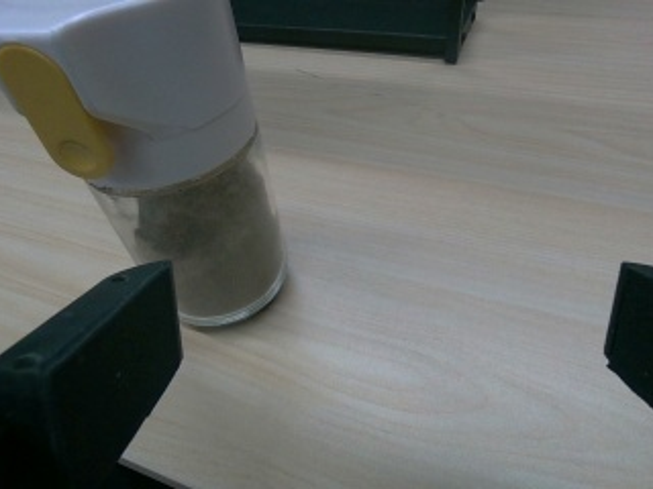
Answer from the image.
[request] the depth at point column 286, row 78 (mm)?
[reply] 355
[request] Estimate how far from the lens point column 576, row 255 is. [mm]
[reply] 195
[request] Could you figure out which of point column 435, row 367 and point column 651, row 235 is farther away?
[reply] point column 651, row 235
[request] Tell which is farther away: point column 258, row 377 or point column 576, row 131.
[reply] point column 576, row 131
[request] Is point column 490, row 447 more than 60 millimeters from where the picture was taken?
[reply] Yes
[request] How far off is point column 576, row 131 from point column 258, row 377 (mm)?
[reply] 236
